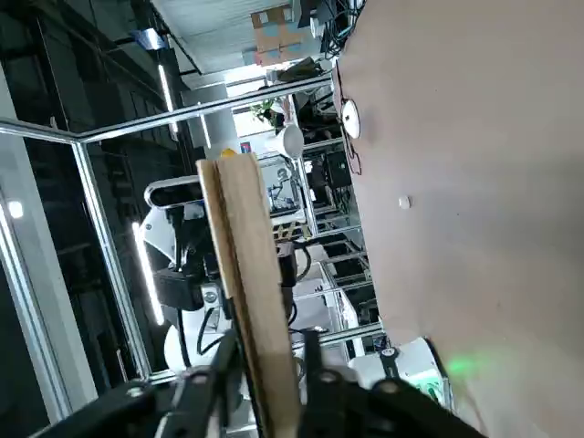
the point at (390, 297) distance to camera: 1.369 meters.
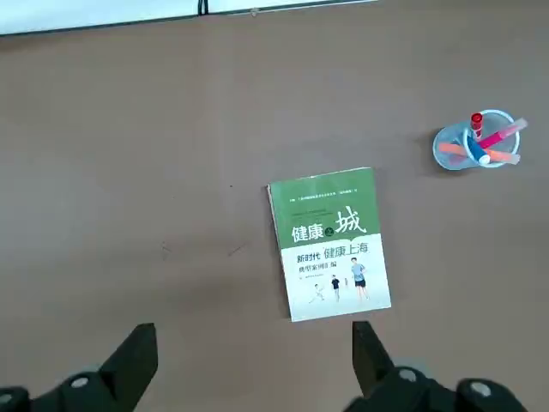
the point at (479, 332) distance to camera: 0.616 meters.
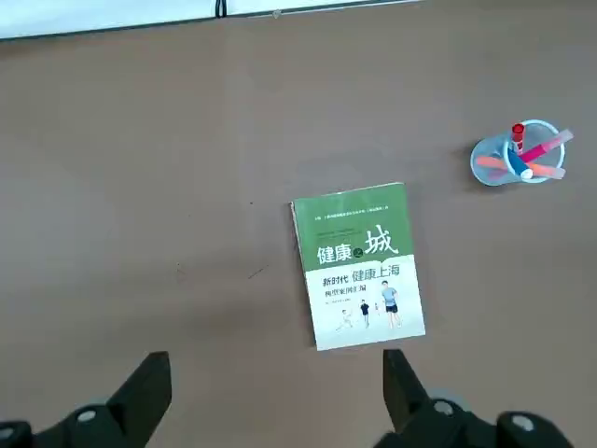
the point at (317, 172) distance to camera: 0.599 meters.
